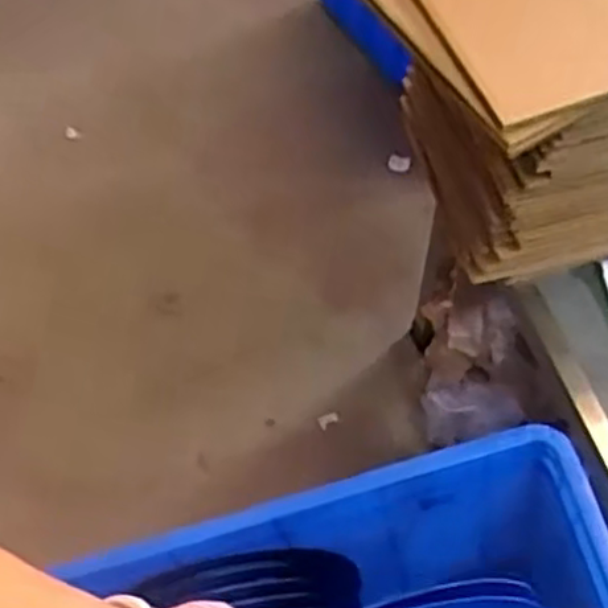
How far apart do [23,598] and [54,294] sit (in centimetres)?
117.8

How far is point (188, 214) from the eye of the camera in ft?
5.43

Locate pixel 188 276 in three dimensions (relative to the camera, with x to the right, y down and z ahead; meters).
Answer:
(-0.189, -0.039, 1.513)

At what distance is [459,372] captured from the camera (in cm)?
127.4

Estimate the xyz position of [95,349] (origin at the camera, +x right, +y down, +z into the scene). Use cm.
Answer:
(-34.0, 7.9, 149.3)

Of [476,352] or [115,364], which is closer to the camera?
[476,352]

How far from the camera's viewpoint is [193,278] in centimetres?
151.9

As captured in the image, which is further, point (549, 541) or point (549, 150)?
point (549, 541)

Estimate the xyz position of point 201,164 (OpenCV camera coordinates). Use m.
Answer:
(-0.183, -0.243, 1.691)

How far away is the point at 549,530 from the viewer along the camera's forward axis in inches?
34.94

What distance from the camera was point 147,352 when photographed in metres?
1.46

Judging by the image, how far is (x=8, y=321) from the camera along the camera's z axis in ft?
5.08

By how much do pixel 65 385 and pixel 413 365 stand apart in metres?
0.56

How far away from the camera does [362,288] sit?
5.128 feet

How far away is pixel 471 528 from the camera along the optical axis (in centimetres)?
90.9

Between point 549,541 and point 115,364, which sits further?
point 115,364

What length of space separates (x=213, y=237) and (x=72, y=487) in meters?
0.51

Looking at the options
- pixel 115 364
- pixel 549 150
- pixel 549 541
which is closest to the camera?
pixel 549 150

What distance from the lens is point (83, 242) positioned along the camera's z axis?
1.60 meters

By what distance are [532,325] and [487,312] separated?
30.8 centimetres

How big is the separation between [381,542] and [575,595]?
0.21 m

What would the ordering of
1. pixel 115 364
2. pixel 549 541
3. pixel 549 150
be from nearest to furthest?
1. pixel 549 150
2. pixel 549 541
3. pixel 115 364

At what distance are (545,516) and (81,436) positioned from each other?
80.8 cm
